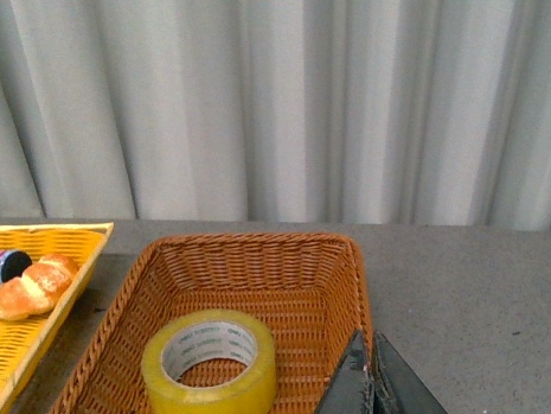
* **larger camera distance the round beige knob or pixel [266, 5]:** round beige knob not found
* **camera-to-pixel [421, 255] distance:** 24.8 in
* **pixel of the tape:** [210, 373]
